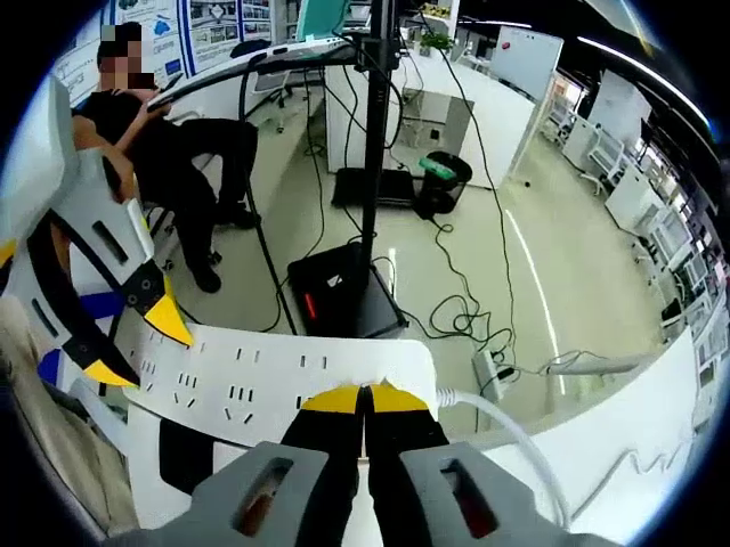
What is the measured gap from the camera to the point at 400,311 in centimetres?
92.0

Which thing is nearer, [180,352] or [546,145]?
[180,352]

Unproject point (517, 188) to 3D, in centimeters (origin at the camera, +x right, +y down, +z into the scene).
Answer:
(123.5, -71.5, 156.1)

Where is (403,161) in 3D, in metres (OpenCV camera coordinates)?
(0.270, -0.806, 1.521)

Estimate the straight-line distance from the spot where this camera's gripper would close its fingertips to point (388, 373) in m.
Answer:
0.003

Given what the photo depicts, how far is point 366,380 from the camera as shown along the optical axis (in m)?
0.12

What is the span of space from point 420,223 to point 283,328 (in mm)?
873

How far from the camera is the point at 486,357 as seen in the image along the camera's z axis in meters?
0.78

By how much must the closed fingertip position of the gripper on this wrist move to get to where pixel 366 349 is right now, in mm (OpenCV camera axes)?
(-10, -13, 7)

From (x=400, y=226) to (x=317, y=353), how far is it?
1177mm

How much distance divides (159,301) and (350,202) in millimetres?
1287

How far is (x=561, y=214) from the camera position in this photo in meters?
1.47

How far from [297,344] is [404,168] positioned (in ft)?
5.14

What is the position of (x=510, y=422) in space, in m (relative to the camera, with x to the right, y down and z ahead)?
(0.094, 0.093, 0.112)

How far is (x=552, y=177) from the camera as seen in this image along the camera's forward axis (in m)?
1.81

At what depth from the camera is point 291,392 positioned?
11.7cm

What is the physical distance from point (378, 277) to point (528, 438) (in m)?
0.90

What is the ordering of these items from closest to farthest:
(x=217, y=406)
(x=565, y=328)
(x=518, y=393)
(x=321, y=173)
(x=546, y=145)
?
(x=217, y=406)
(x=518, y=393)
(x=565, y=328)
(x=321, y=173)
(x=546, y=145)

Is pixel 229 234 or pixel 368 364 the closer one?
pixel 368 364

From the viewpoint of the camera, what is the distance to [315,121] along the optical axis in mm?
2019

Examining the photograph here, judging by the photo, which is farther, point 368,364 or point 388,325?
point 388,325

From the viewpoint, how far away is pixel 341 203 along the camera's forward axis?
1305 millimetres

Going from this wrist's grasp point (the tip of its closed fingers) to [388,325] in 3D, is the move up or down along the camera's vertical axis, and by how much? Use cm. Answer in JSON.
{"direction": "down", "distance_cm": 12.7}

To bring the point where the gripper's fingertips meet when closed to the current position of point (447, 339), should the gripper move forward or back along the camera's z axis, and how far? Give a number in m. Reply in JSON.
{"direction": "forward", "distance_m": 0.789}

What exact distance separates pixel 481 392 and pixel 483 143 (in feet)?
4.50

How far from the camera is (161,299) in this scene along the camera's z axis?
0.302 feet

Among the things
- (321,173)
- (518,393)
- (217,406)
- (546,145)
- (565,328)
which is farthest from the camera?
(546,145)
